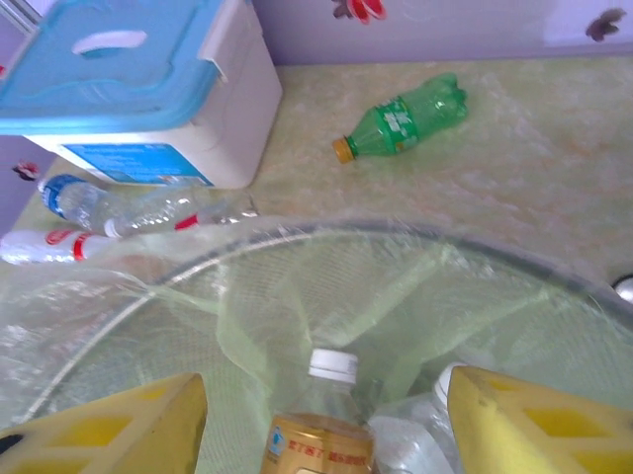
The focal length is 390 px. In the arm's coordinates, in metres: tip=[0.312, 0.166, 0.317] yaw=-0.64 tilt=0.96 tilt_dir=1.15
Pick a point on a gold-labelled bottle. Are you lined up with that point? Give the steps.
Gold-labelled bottle: pixel (319, 436)
Going straight down, the gripper lands at: (424, 427)
Gap right in the image ≈ -0.043 m
Gap up in the image ≈ -0.009 m
Image right, in the arm's axes = (cos(yaw), sin(yaw)) = (cos(-0.64), sin(-0.64)) = (0.802, -0.597)
Image up, in the arm's axes = (-sin(yaw), cos(yaw)) = (0.597, 0.802)
Move = gap right × image right + gap up × image up = -0.043 × (0.802, -0.597) + (-0.009) × (0.597, 0.802) = (-0.040, 0.018) m
Target = tip + move = (0.312, 0.166) + (-0.040, 0.018) = (0.272, 0.184) m
Distance to move = √((-0.040)² + 0.018²) = 0.044 m
Lined up (within 0.02 m)? 0.044 ≥ 0.02, so no
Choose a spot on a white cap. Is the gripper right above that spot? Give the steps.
White cap: pixel (328, 364)
Going straight down, the gripper lands at: (424, 427)
Gap right in the image ≈ -0.040 m
Gap up in the image ≈ 0.030 m
Image right, in the arm's axes = (cos(yaw), sin(yaw)) = (cos(-0.64), sin(-0.64)) = (0.802, -0.597)
Image up, in the arm's axes = (-sin(yaw), cos(yaw)) = (0.597, 0.802)
Move = gap right × image right + gap up × image up = -0.040 × (0.802, -0.597) + 0.030 × (0.597, 0.802) = (-0.014, 0.048) m
Target = tip + move = (0.312, 0.166) + (-0.014, 0.048) = (0.298, 0.214) m
Distance to move = √((-0.014)² + 0.048²) = 0.050 m
Lined up (within 0.02 m)? 0.050 ≥ 0.02, so no
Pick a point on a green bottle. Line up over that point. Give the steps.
Green bottle: pixel (401, 122)
Going straight down, the gripper lands at: (424, 427)
Gap right in the image ≈ 0.022 m (measured parallel to the ground, though from here the point appears left of the landing spot)
Gap up in the image ≈ 0.306 m
Image right, in the arm's axes = (cos(yaw), sin(yaw)) = (cos(-0.64), sin(-0.64)) = (0.802, -0.597)
Image up, in the arm's axes = (-sin(yaw), cos(yaw)) = (0.597, 0.802)
Move = gap right × image right + gap up × image up = 0.022 × (0.802, -0.597) + 0.306 × (0.597, 0.802) = (0.200, 0.232) m
Target = tip + move = (0.312, 0.166) + (0.200, 0.232) = (0.512, 0.398) m
Distance to move = √(0.200² + 0.232²) = 0.306 m
Lined up already (within 0.02 m)? 0.306 ≥ 0.02, so no
